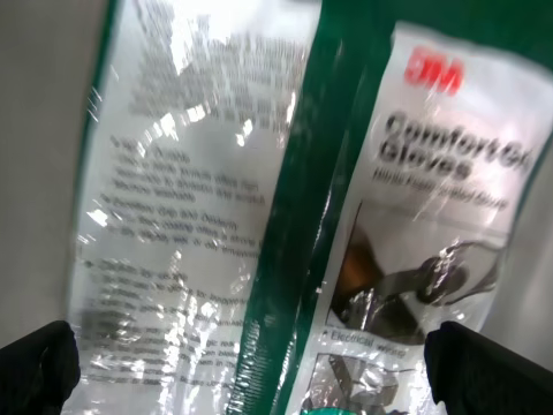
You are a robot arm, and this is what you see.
Query: Would you say the end effector should go up or down, in its camera view, to point directly at the green packet located at (432, 102)?
A: down B: up
Result: B
Query: Measured only along the gripper's pointing direction, how far away from the fingertips is the green packet located at (432, 102)?
A: 4.6 cm B: 8.6 cm
Result: A
Query: Looking at the image, how far left or right of the fingertips is the green packet located at (432, 102)?
A: right: 5.4 cm B: left: 5.4 cm
Result: A
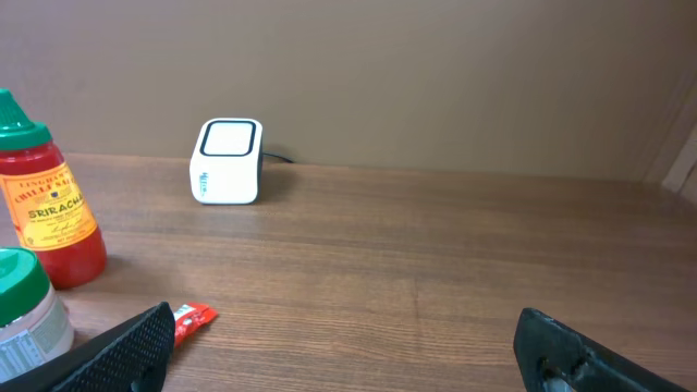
Query: Would you say the end effector should go up or down, in its camera view, to point directly at the barcode located at (20, 355)?
A: down B: up
Result: A
Query: Measured only along the gripper's pointing direction, how far away from the fingertips is the barcode located at (20, 355)?
A: 2.2 cm B: 5.9 cm C: 9.7 cm D: 3.6 cm
Result: C
Query: Looking at the image, how far left or right of the fingertips is the red sauce bottle?
A: left: 25.6 cm B: right: 25.6 cm
Result: A
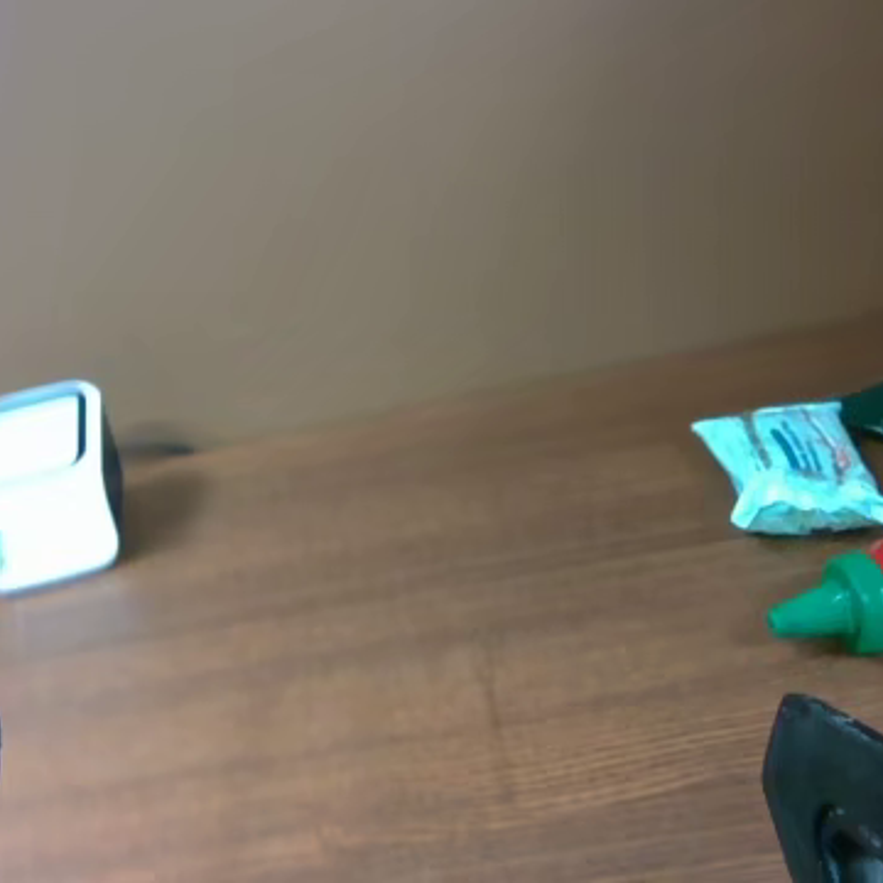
Query: Measured only along the gripper's pointing direction, how far away from the fingertips is the pale green toilet tissue packet?
A: 112.9 cm B: 30.7 cm C: 58.9 cm
Result: B
Query: Looking at the image, how far left or right of the fingertips is the pale green toilet tissue packet?
A: left: 21.1 cm B: right: 21.1 cm
Result: B
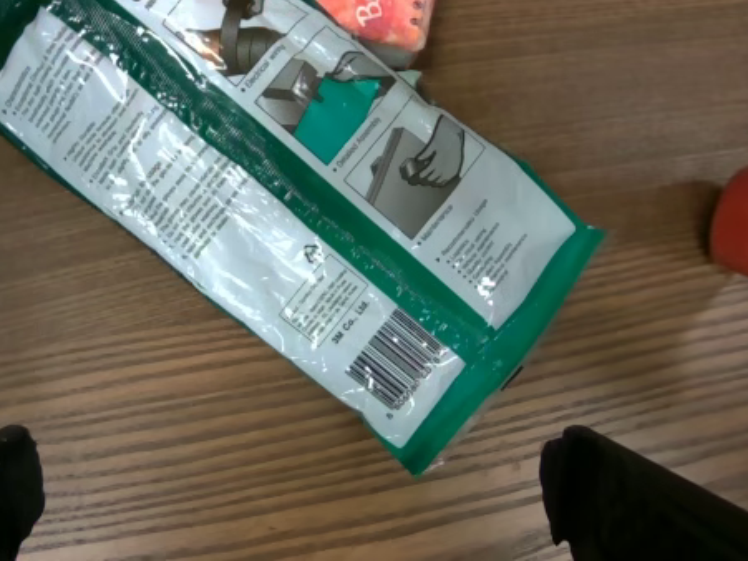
Query: Measured only along the gripper's pointing direction, how far away from the fingertips is the barcode?
A: 11.9 cm B: 22.5 cm C: 42.4 cm D: 6.3 cm
Result: A
Query: Looking at the image, how far left or right of the fingertips is the package located at (382, 243)?
A: left: 3.5 cm B: right: 3.5 cm
Result: B
